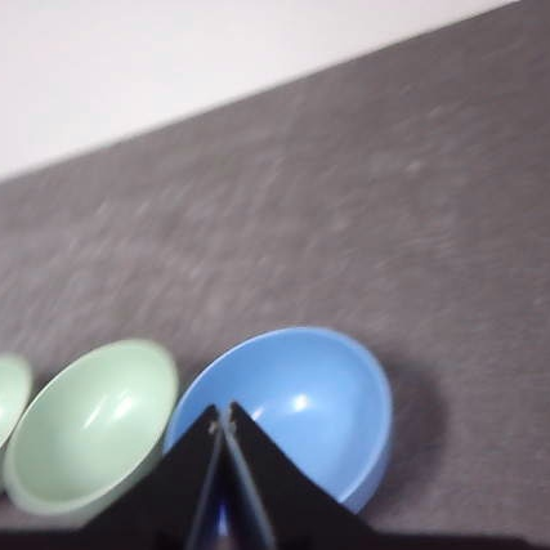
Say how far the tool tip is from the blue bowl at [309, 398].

25.2 centimetres

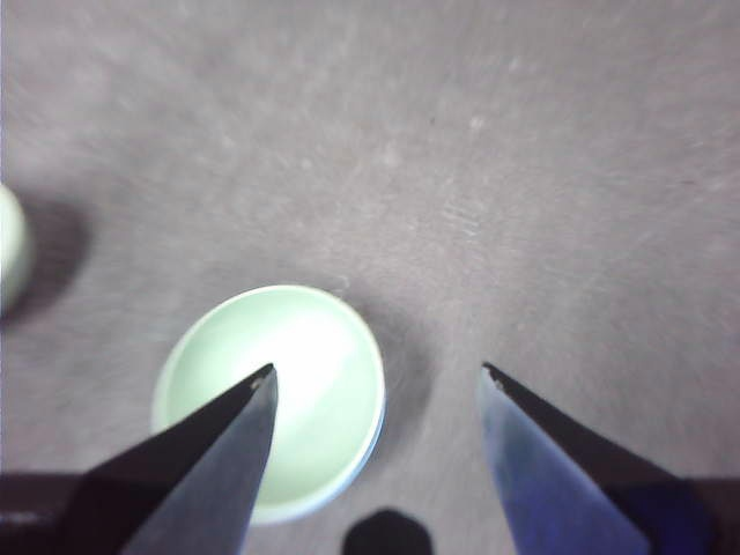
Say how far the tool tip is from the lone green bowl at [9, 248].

35.9 centimetres

